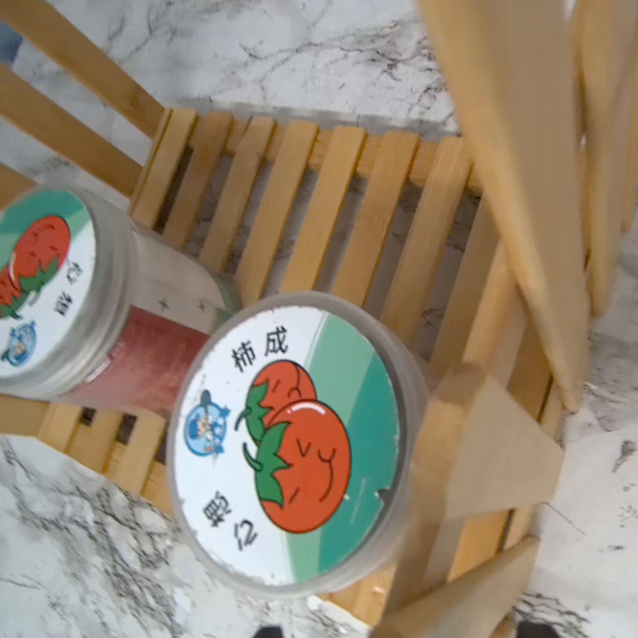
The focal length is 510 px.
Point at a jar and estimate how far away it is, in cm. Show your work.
Position in the image: (90, 311)
Edges: (28, 397), (139, 228)
Apparent size = sqrt((139 - 28)^2 + (397 - 228)^2) = 202 px
Real size: about 7.0 cm
Distance from the camera = focal length * real size / apparent size = 510 * 7.0 / 202 = 17.7 cm
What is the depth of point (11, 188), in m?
0.244
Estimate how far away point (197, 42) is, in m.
0.362
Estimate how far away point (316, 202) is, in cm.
27.3
